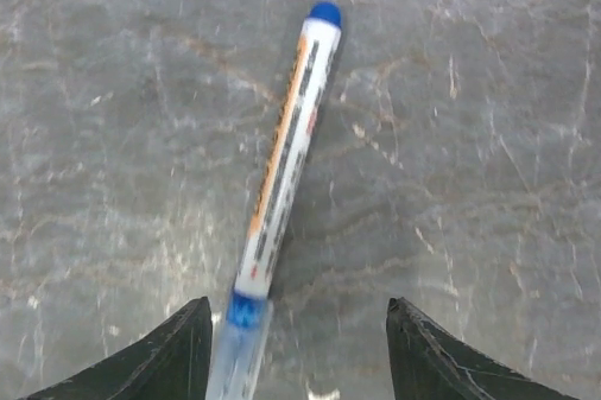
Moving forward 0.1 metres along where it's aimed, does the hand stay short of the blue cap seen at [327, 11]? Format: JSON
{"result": false}
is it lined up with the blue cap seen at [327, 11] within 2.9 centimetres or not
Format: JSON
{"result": false}
